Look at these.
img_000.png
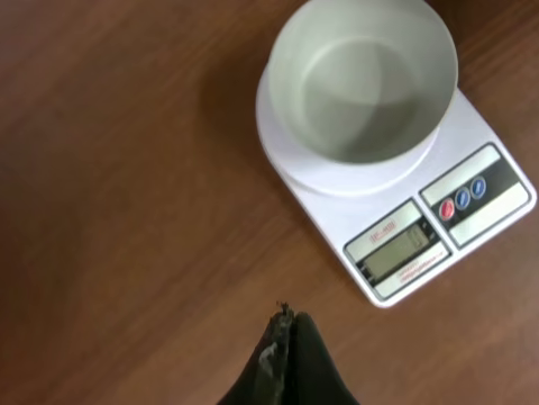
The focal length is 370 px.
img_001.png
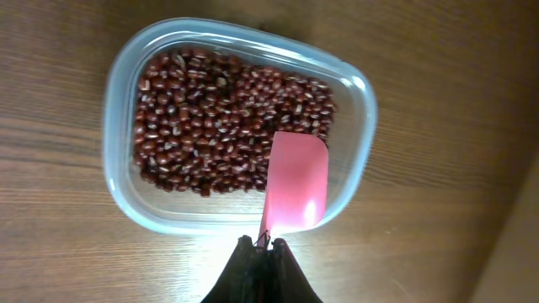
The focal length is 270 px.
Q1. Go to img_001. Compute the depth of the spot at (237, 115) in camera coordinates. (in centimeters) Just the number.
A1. 18.1

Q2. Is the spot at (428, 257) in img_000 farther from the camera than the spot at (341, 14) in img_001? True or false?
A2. true

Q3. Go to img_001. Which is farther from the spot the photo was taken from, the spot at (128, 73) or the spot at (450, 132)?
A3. spot at (450, 132)

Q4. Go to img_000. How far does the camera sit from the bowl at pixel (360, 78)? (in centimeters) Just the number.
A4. 27.1

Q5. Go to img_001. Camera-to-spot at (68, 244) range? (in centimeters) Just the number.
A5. 20.7

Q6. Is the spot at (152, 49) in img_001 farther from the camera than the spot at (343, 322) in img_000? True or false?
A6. false

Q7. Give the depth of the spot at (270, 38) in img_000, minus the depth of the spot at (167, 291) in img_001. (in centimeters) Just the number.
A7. 8.4

